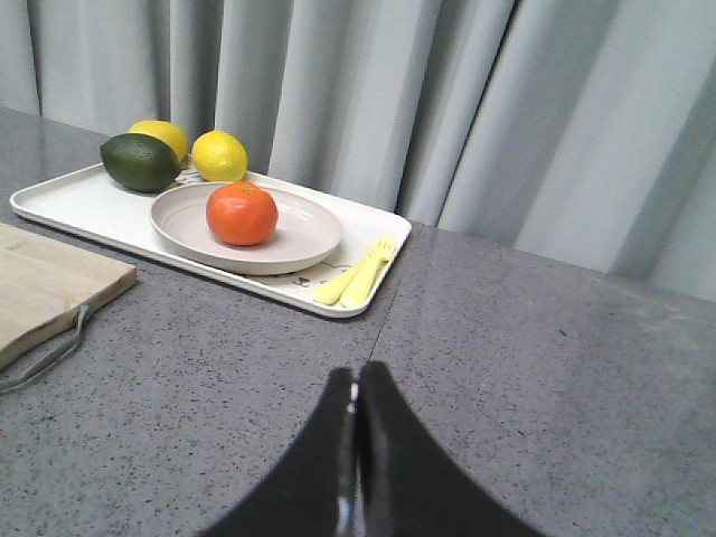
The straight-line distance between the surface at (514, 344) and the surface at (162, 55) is sixty centimetres.
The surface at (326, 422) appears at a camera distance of nine centimetres.
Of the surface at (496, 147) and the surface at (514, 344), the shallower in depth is the surface at (514, 344).
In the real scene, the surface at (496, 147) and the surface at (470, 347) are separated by twenty-seven centimetres, point to point.
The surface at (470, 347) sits forty-eight centimetres from the camera.
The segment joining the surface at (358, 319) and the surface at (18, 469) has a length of twenty-seven centimetres.
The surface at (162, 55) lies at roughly seventy-six centimetres from the camera.
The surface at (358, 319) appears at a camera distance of forty-nine centimetres.
